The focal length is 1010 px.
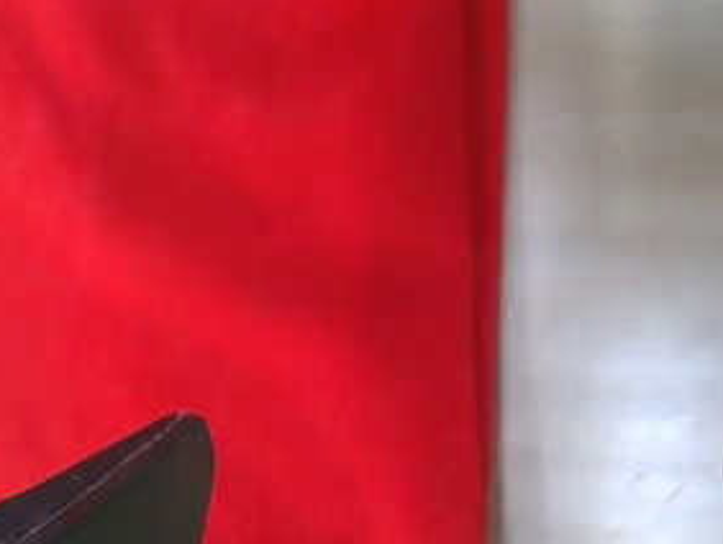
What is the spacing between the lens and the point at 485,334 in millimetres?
223

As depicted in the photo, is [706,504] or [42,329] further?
[42,329]

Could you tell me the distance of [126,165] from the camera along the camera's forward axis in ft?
0.78

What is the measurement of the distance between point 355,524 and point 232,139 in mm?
92

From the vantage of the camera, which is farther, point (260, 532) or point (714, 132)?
point (260, 532)

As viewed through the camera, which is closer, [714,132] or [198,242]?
[714,132]

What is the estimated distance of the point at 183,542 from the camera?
0.14 m

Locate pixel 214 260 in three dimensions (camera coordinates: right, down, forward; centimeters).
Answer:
(-3.3, -0.2, 23.2)

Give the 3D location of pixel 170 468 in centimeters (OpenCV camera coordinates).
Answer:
(-2.4, 2.6, 13.3)

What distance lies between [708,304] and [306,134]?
9.4 cm

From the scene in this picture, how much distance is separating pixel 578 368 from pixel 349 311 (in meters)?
0.05

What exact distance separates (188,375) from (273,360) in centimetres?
2.4

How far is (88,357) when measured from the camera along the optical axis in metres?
0.25

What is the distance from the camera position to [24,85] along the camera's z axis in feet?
0.80

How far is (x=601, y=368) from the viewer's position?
0.22 meters

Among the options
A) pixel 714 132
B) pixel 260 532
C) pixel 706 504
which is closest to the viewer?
pixel 714 132

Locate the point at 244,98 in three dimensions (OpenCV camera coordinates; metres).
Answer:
(-0.025, -0.037, 0.224)

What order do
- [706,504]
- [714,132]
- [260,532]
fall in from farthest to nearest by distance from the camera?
[260,532] > [706,504] > [714,132]

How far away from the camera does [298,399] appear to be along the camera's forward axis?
0.23m

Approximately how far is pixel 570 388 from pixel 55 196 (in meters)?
0.13

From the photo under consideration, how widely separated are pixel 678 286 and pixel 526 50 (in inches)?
2.35

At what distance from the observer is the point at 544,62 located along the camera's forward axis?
0.21 metres

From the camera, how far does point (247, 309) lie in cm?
23.2
